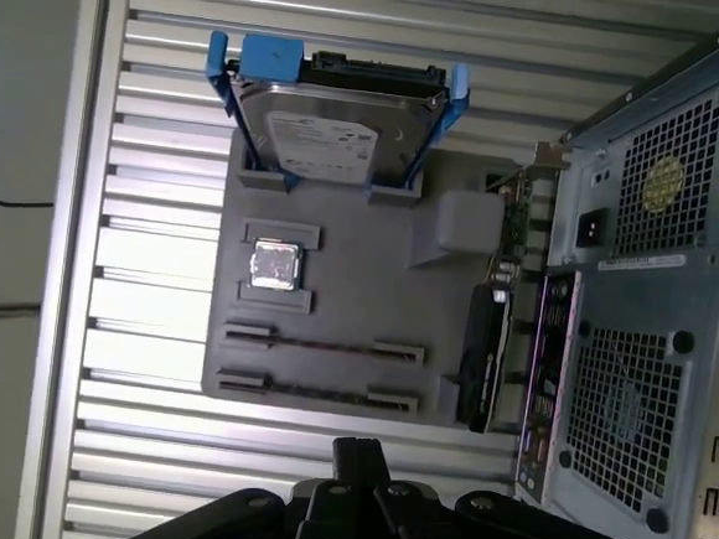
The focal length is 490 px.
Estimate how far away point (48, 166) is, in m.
1.199
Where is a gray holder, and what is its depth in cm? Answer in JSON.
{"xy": [335, 304], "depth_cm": 36.5}
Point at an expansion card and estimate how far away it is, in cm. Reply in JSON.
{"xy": [486, 359], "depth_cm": 29.4}
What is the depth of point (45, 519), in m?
0.374
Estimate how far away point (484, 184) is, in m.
0.327
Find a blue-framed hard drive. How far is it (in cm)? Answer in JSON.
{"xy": [329, 130], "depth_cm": 25.9}
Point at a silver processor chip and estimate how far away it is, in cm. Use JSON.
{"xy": [274, 263], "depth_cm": 35.3}
